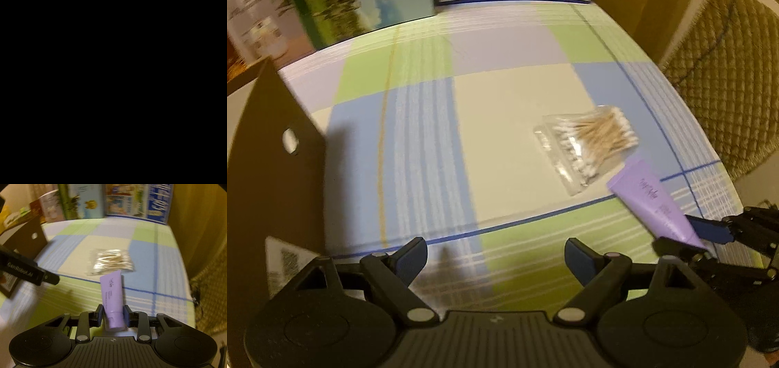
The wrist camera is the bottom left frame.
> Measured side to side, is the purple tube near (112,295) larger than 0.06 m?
no
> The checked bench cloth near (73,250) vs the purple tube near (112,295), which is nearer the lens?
purple tube
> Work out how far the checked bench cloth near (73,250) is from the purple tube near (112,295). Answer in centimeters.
20.1
